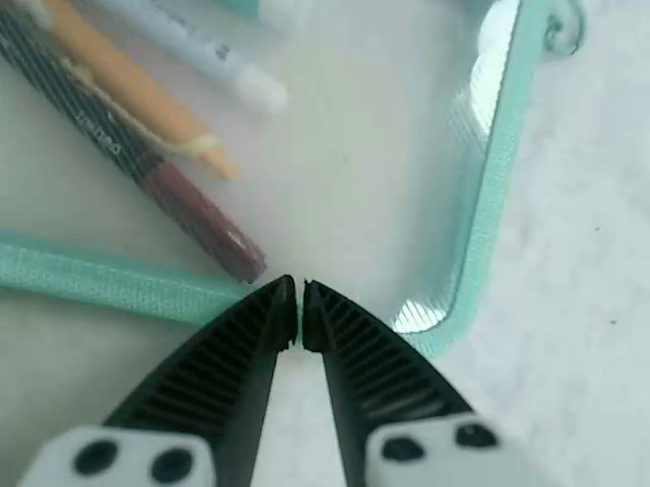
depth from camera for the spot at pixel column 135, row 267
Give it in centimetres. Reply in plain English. The camera is separated from the spot at pixel column 135, row 267 by 14.0 cm.
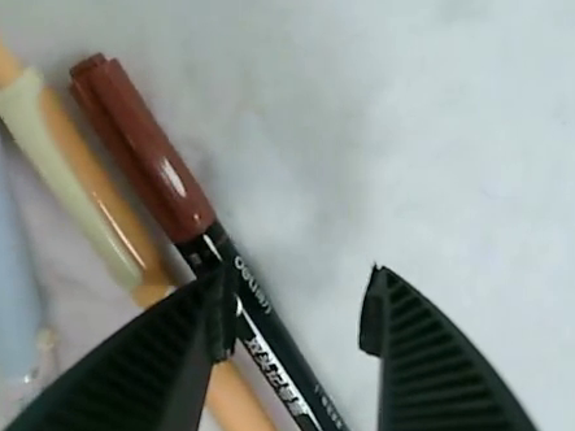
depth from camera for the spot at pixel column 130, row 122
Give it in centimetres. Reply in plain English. The camera is separated from the spot at pixel column 130, row 122 by 12.6 cm.
